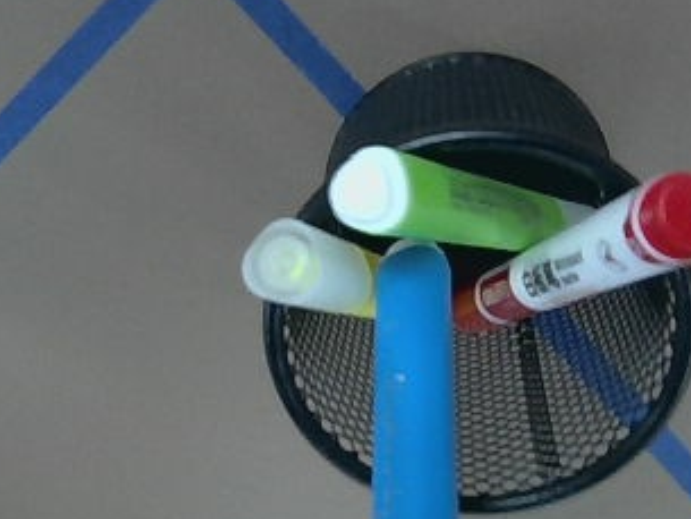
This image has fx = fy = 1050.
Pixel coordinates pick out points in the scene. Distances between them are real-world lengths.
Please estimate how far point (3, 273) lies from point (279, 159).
3.8 in.
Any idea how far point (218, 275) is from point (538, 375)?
4.0 in.
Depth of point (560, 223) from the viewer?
9.1 in.
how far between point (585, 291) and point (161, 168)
5.8 in.
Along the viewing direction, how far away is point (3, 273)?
12.9 in.
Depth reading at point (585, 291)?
8.3 in.
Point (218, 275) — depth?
12.7 in.
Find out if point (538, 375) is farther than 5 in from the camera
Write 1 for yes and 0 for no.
1
